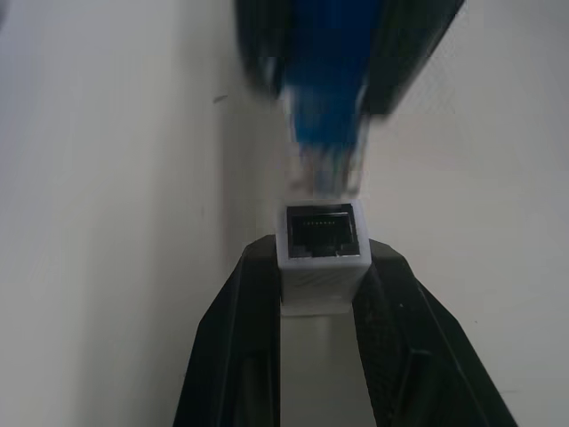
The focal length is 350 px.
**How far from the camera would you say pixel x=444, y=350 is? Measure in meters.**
~0.060 m

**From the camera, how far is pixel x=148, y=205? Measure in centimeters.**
~11.4 cm

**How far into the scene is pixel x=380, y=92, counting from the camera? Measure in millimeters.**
~60 mm

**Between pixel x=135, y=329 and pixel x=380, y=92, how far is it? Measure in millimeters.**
~89 mm

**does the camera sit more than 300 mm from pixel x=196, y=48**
nope

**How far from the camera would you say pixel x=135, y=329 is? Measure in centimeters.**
~9.9 cm

